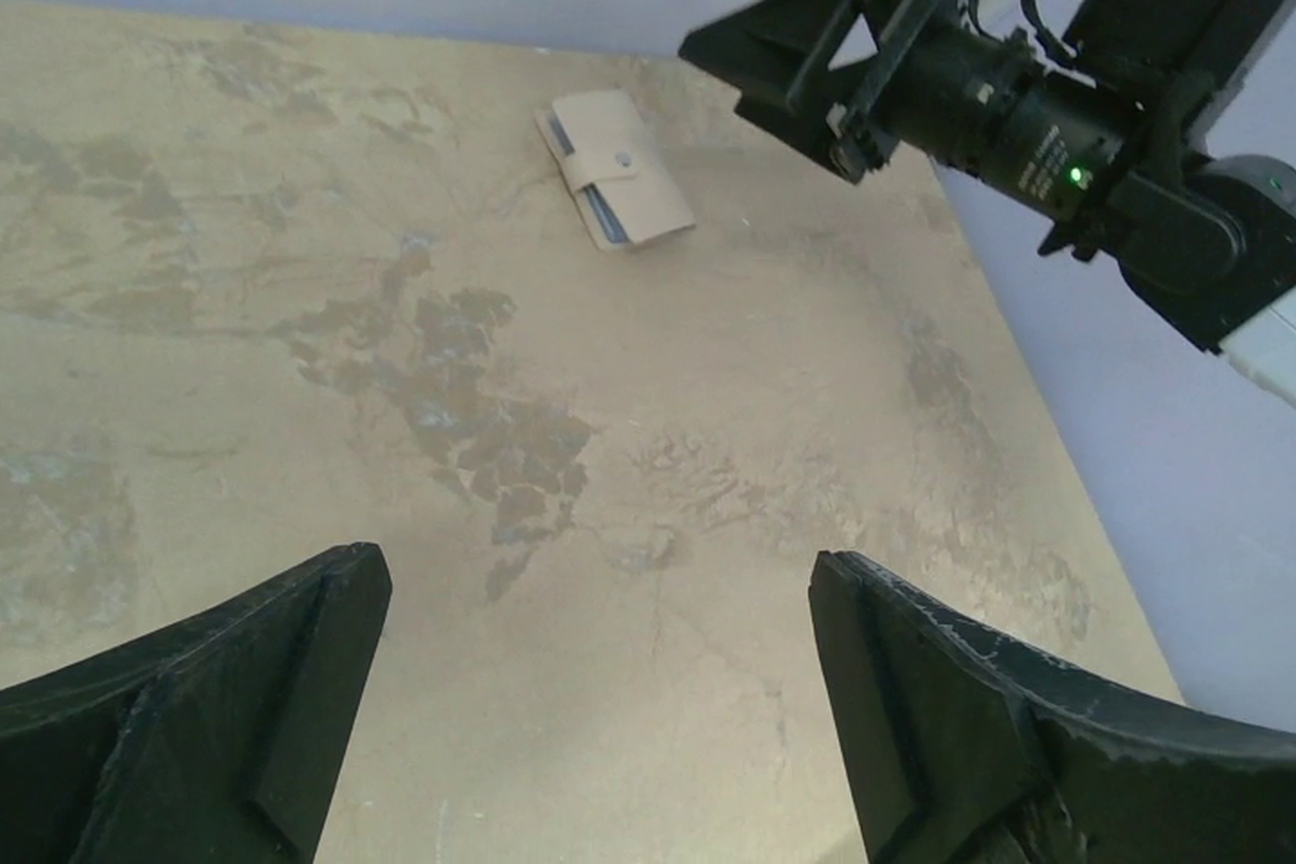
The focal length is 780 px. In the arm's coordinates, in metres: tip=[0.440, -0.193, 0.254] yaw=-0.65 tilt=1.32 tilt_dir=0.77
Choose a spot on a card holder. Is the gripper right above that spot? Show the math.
Card holder: at (632, 206)
Where the gripper would land: (346, 697)
Gap right in the picture ≈ 0.123 m
Gap up in the picture ≈ 0.301 m
Picture right, in the arm's axes = (cos(yaw), sin(yaw)) = (cos(-0.65), sin(-0.65)) = (0.796, -0.605)
Picture up, in the arm's axes = (-sin(yaw), cos(yaw)) = (0.605, 0.796)
Move = gap right × picture right + gap up × picture up = 0.123 × (0.796, -0.605) + 0.301 × (0.605, 0.796) = (0.280, 0.165) m
Target = tip + move = (0.440, -0.193) + (0.280, 0.165) = (0.720, -0.028) m
Distance to move = √(0.280² + 0.165²) = 0.325 m
Lined up (within 0.02 m)? 0.325 ≥ 0.02, so no
